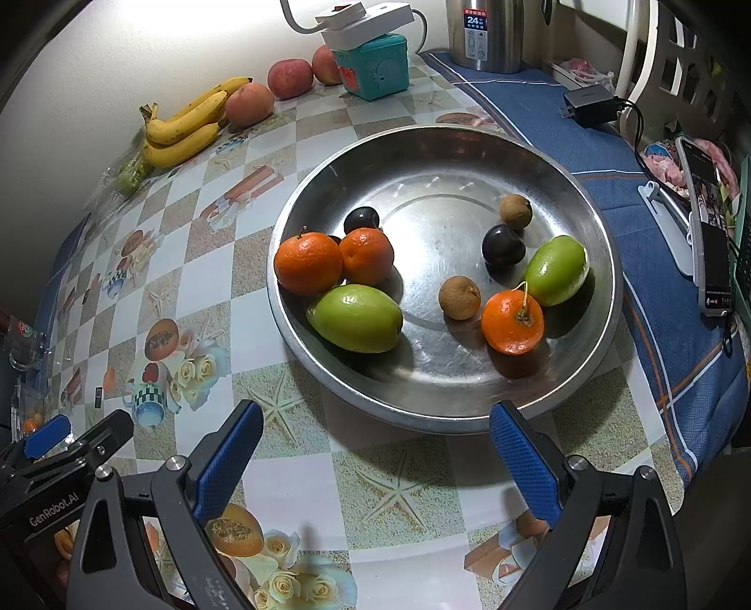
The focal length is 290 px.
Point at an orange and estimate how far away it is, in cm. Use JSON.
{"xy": [306, 261], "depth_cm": 15.1}
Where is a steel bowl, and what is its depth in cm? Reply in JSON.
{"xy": [434, 183], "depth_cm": 21.5}
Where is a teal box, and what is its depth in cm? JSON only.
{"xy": [374, 75], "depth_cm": 25.2}
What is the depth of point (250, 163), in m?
0.275
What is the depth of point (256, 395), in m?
0.178
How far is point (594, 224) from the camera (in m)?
0.148
